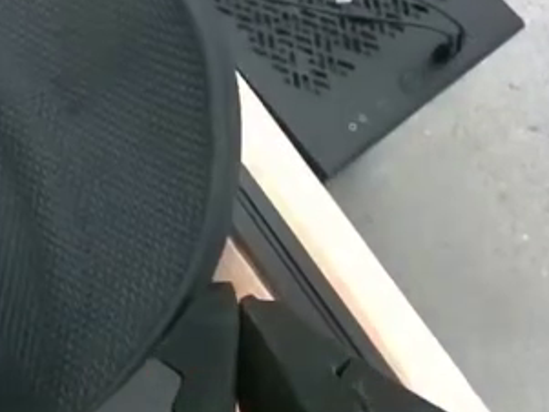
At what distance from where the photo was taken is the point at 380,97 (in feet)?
1.81

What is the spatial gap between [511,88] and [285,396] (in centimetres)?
122.8

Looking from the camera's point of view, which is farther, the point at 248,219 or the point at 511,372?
the point at 511,372

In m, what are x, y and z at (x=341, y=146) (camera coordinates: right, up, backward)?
(0.057, 0.052, -0.539)

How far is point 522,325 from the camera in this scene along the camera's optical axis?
3.709ft

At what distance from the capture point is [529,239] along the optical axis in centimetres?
115.6

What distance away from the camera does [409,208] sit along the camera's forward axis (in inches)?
44.67

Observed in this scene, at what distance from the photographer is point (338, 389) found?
0.223 feet

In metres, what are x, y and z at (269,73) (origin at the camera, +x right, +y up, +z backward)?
(-0.007, 0.119, -0.539)

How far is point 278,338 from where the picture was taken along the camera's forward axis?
8.2cm

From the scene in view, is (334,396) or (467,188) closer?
(334,396)

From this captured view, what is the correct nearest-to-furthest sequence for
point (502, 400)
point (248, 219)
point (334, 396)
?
1. point (334, 396)
2. point (248, 219)
3. point (502, 400)

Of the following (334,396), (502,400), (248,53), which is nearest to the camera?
(334,396)

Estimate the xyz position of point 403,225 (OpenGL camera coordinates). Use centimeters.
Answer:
(22.8, -3.4, -112.9)

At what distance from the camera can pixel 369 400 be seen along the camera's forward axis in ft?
0.22

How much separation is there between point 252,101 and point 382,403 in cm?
21.8

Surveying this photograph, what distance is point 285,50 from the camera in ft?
1.79

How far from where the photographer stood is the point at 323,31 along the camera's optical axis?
55.3 centimetres

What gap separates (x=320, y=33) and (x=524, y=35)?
807 mm

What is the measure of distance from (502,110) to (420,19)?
68.5cm

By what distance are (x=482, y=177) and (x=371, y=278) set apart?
959 millimetres

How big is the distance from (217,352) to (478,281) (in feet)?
3.69

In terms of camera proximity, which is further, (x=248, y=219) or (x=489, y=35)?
(x=489, y=35)
